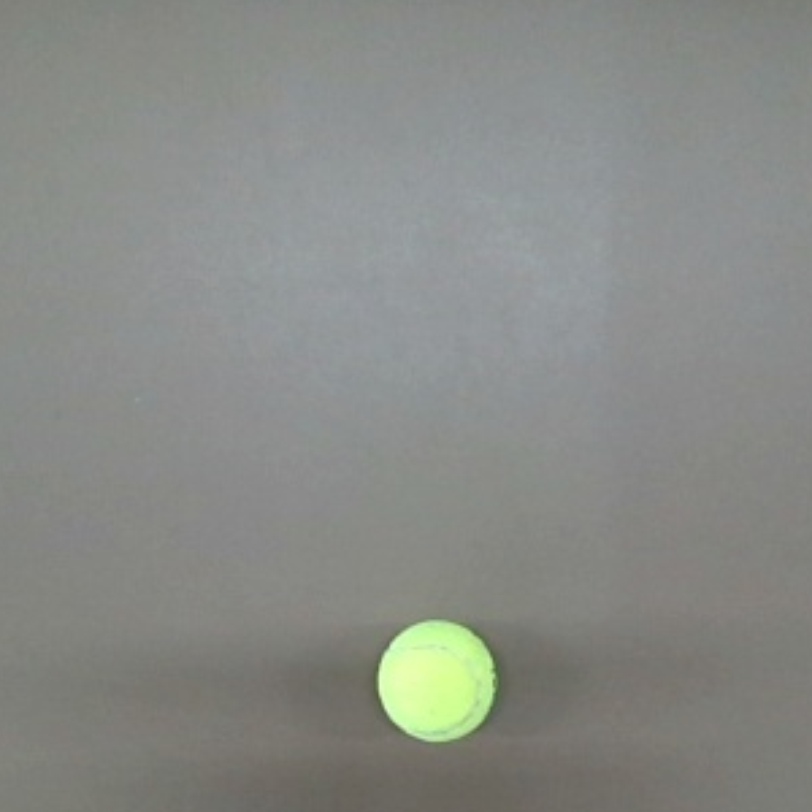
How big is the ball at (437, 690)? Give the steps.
True size ≈ 6.4 cm
Endpoints: (437, 621), (437, 740)
Size in the image = 740 - 621 = 119 px
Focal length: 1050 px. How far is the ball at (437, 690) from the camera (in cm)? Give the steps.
Depth = focal length · true size / size in the image = 1050 · 6.4 / 119 = 56.5 cm
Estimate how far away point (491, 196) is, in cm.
58.2
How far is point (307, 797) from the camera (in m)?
0.613
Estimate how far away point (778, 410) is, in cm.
59.1
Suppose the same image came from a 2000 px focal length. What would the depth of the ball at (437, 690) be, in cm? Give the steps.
Depth = focal length · true size / size in the image = 2000 · 6.4 / 119 = 107.6 cm
